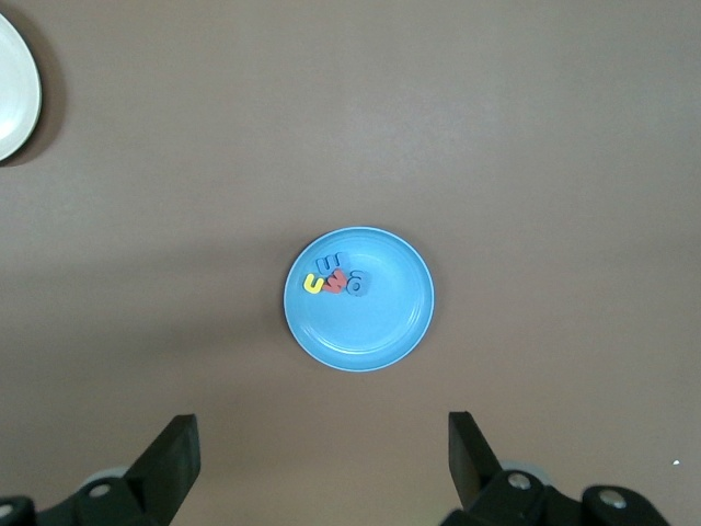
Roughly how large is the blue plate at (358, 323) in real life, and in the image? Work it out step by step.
Actual span ≈ 19.7 cm
Edge pixels: (284, 299), (433, 299)
Apparent span = 433 − 284 = 149 px
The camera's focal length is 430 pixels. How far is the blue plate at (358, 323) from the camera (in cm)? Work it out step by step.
Distance = focal length × actual span ÷ apparent span = 430 × 19.7 ÷ 149 = 56.9 cm
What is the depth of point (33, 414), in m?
0.595
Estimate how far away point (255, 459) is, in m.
0.621
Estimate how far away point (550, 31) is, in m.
0.527
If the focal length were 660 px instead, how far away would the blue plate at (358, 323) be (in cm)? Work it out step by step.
Distance = focal length × actual span ÷ apparent span = 660 × 19.7 ÷ 149 = 87.3 cm
